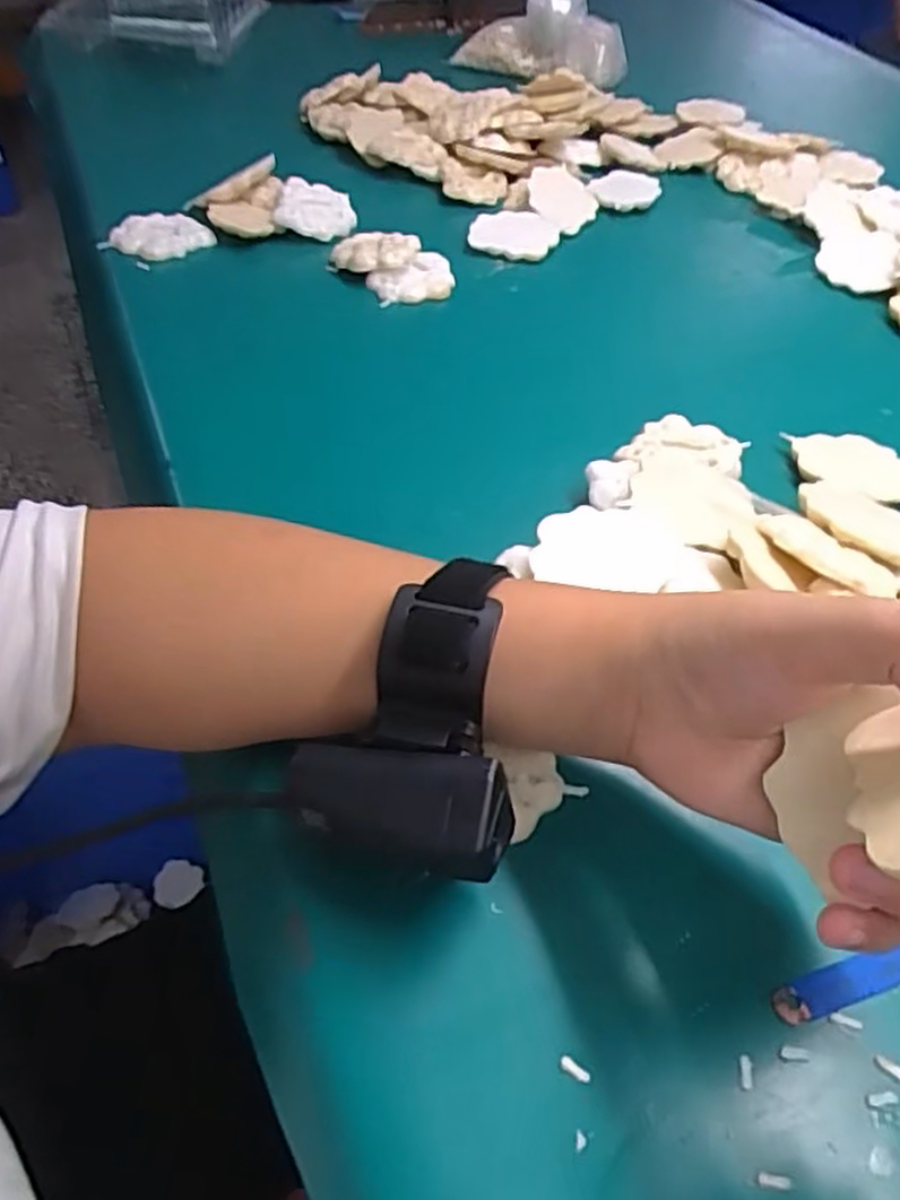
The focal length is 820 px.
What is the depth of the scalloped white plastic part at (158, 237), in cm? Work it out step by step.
Edge pixels: (99, 245), (216, 237)
Actual span ~ 8.2 cm
Apparent span = sqrt((216 - 99)**2 + (245 - 237)**2) = 117 px
Distance from the camera = focal length * actual span / apparent span = 820 * 8.2 / 117 = 57.5 cm
